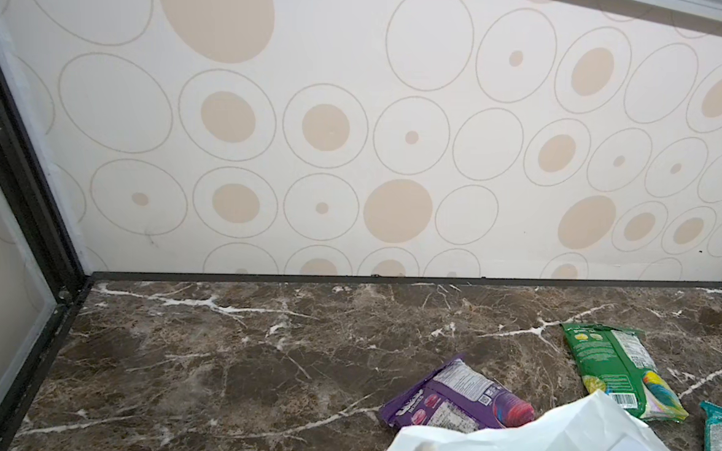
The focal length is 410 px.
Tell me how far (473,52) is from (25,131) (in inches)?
19.57

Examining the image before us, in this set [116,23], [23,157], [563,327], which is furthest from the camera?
[563,327]

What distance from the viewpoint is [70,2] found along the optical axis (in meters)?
0.45

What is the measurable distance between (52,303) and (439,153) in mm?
546

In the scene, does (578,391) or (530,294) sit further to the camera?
(530,294)

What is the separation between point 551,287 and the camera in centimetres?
66.6

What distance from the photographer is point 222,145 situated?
545 mm

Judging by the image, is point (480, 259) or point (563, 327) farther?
point (480, 259)

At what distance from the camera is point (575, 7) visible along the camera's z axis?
472mm

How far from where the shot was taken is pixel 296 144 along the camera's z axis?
0.55 meters

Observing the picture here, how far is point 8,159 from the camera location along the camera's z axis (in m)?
0.50

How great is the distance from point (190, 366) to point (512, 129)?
0.49 metres

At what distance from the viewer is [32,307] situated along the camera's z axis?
0.58 m

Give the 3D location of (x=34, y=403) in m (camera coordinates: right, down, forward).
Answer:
(-0.320, 0.169, 0.455)

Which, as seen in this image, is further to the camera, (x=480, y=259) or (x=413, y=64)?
(x=480, y=259)

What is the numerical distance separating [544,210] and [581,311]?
169 mm

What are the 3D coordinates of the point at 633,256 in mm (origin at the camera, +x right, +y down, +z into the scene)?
(520, 54, 709)

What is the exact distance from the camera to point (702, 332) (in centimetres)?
61.4

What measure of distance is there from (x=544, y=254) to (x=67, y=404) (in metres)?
0.68

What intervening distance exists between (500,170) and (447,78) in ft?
0.52

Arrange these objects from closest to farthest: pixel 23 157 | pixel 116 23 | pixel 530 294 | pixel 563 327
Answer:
pixel 116 23
pixel 23 157
pixel 563 327
pixel 530 294

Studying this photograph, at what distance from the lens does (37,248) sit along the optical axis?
0.56 metres

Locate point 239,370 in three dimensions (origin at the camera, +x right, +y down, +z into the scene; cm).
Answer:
(-13.8, 16.1, 50.0)
